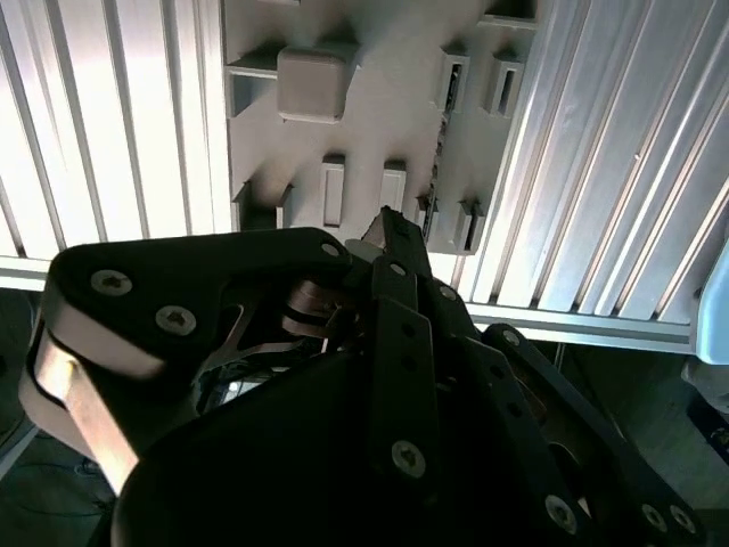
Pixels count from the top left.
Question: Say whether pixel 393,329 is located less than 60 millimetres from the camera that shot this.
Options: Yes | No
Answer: No

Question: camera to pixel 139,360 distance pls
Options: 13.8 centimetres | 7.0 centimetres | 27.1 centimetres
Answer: 7.0 centimetres

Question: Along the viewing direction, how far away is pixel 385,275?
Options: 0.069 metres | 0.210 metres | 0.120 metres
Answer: 0.120 metres

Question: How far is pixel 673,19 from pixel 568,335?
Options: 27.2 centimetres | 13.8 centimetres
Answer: 27.2 centimetres

